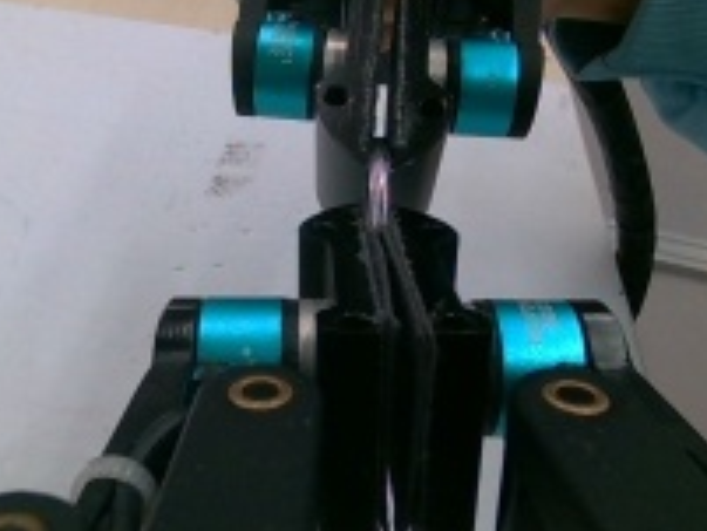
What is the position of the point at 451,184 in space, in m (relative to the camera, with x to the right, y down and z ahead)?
(0.057, -0.048, 0.453)

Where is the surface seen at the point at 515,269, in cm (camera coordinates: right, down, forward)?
(8.4, 0.1, 41.0)

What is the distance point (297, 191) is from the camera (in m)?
0.42

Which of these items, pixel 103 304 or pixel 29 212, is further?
pixel 29 212

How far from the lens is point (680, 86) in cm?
29.9

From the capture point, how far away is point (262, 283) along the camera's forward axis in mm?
373

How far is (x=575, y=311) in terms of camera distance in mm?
93

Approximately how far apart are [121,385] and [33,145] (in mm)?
172

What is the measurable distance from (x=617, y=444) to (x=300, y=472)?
0.090ft

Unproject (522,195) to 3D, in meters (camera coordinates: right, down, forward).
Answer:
(0.098, -0.042, 0.455)

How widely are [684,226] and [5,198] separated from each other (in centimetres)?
153.1

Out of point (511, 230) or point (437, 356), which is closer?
point (437, 356)

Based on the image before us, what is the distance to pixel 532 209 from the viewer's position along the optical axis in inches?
17.59

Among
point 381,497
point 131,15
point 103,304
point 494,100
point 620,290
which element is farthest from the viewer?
point 131,15

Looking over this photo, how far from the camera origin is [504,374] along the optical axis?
89 millimetres

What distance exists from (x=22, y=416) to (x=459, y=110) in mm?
242

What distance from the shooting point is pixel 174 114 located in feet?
1.49

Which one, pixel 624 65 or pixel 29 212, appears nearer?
pixel 624 65

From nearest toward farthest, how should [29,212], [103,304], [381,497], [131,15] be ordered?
1. [381,497]
2. [103,304]
3. [29,212]
4. [131,15]

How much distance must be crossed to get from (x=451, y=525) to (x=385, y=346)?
0.02 meters

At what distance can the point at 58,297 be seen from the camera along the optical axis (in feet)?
1.14

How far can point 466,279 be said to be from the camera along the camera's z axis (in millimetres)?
399

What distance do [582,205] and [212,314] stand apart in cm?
39.8
